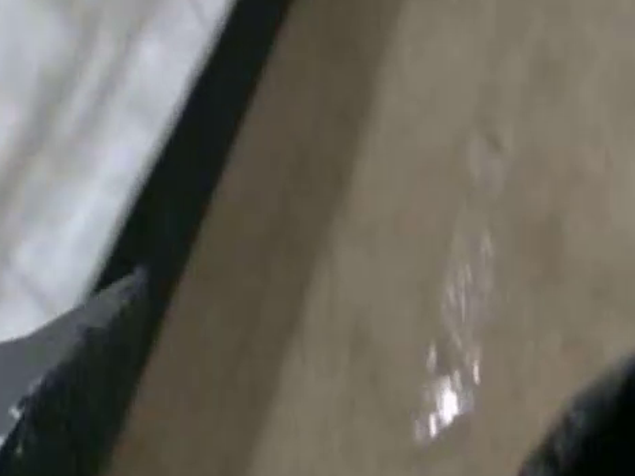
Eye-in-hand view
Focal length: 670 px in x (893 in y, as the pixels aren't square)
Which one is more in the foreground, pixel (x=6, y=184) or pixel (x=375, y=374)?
Weighing pixel (x=6, y=184) against pixel (x=375, y=374) for camera distance, the nearer is pixel (x=6, y=184).

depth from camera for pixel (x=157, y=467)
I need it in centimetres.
The estimated depth of pixel (x=157, y=467) from the camera is 59.8 centimeters.

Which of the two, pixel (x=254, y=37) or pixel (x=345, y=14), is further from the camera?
From the camera's viewpoint, the farther of pixel (x=254, y=37) and pixel (x=345, y=14) is pixel (x=345, y=14).

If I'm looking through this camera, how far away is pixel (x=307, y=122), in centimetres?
Pixel (x=307, y=122) has a depth from the camera of 82.1 centimeters.

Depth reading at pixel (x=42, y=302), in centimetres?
Relative to the camera, pixel (x=42, y=302) sits at a depth of 28.8 centimeters.

